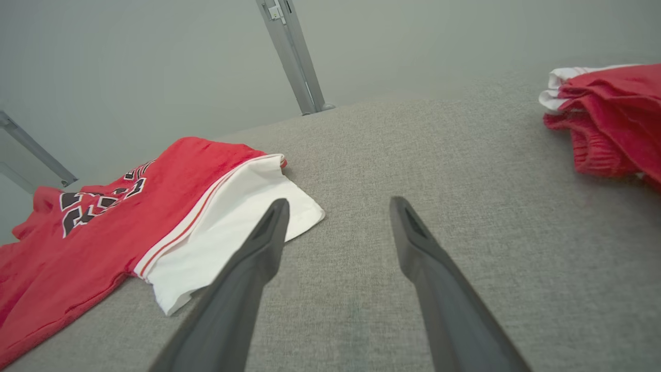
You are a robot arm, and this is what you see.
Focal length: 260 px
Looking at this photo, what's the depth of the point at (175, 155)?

Approx. 0.289 meters.

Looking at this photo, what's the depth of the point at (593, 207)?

Approx. 0.149 meters.

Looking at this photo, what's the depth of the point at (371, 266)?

Approx. 0.162 meters.

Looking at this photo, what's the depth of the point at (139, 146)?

Approx. 0.838 meters.

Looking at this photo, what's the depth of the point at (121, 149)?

Approx. 0.854 meters.

